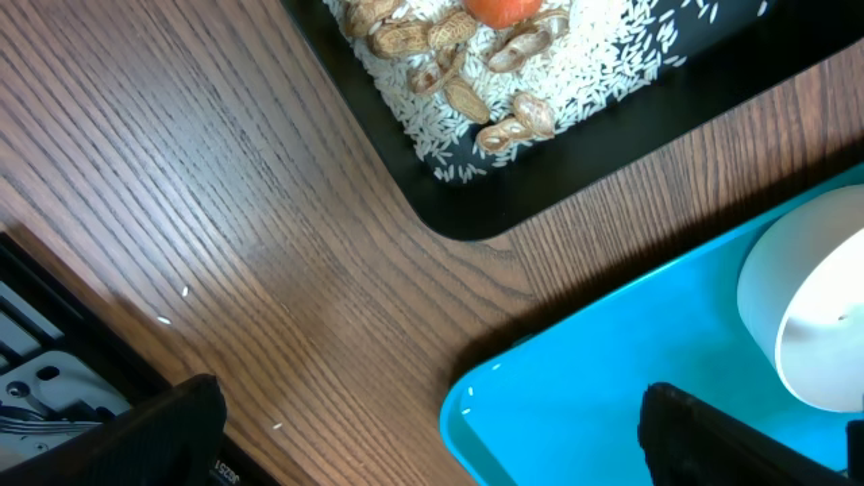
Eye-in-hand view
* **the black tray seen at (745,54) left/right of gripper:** right
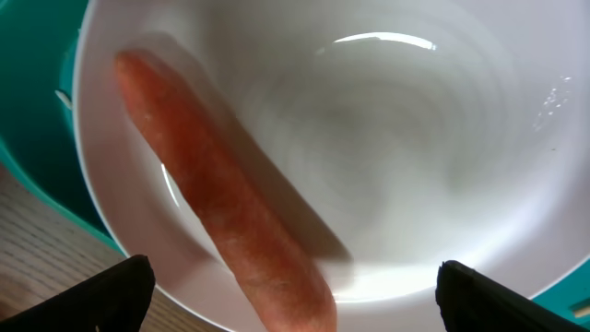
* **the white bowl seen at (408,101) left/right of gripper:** right
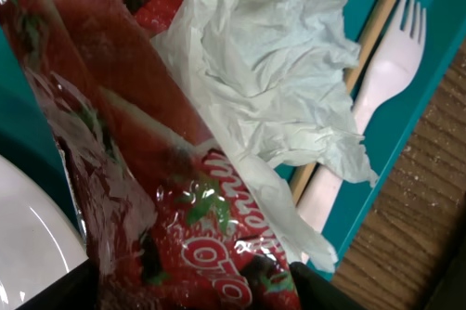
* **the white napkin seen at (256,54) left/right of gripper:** right
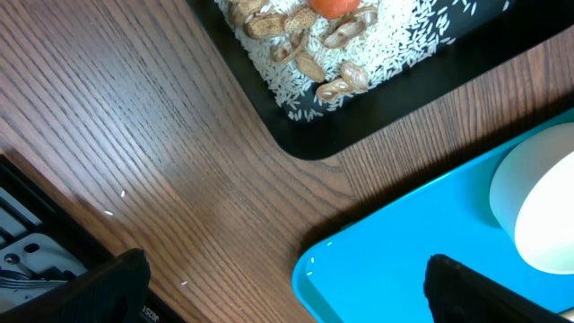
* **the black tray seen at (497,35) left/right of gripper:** right
